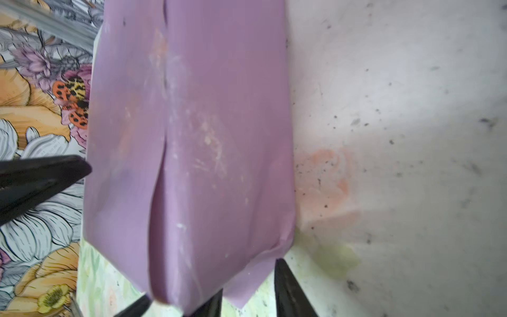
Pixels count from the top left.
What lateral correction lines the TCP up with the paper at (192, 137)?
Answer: 19 mm left
